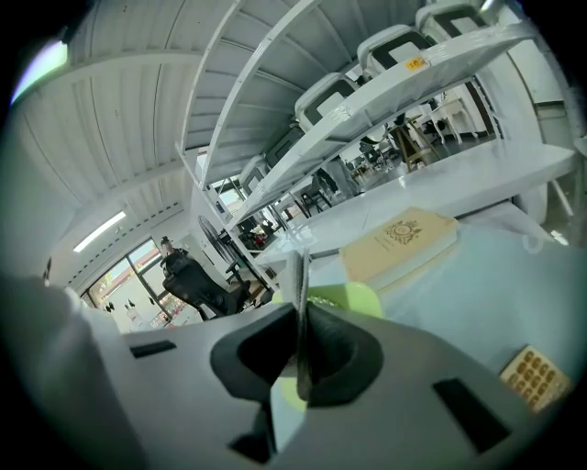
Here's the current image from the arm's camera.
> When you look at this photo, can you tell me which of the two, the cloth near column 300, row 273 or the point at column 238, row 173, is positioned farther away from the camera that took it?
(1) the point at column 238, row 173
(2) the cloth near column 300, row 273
1
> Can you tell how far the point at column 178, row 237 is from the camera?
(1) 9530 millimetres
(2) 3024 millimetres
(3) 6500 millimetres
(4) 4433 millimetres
2
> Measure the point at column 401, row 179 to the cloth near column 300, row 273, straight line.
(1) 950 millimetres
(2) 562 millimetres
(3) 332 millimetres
1
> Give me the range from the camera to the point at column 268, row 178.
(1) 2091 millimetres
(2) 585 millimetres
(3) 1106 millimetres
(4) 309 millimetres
2
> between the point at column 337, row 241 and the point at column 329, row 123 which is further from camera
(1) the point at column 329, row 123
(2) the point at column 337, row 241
2
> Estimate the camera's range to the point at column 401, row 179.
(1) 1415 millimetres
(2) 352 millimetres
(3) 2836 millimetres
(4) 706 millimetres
4
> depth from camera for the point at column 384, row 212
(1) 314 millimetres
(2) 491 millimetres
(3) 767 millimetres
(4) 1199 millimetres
2
